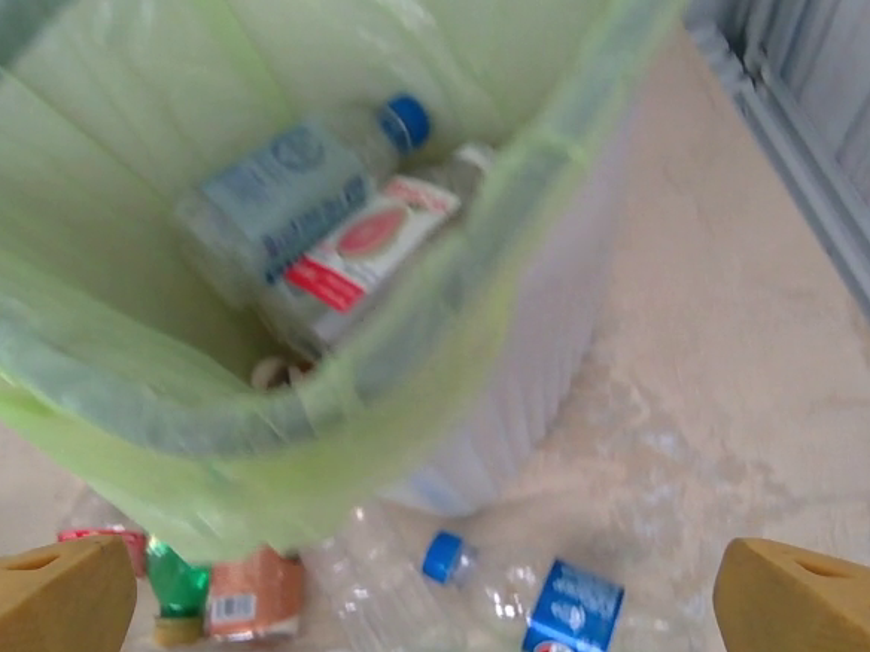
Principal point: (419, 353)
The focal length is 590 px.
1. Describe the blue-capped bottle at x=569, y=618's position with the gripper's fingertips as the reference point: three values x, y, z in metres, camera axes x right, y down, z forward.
(0.080, 0.108, 0.219)
